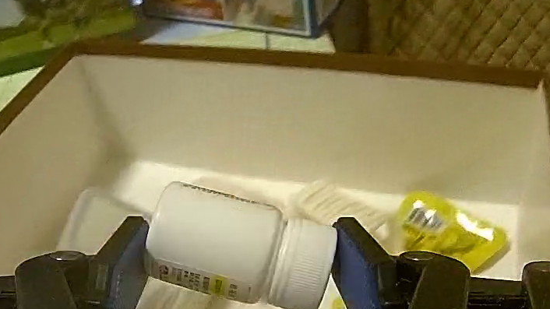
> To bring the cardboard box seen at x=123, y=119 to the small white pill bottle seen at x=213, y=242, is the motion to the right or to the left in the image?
right
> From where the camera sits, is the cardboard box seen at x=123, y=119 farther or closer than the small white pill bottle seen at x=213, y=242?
farther
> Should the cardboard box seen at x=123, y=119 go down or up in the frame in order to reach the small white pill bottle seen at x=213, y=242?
down
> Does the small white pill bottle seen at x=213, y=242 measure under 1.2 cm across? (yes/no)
No
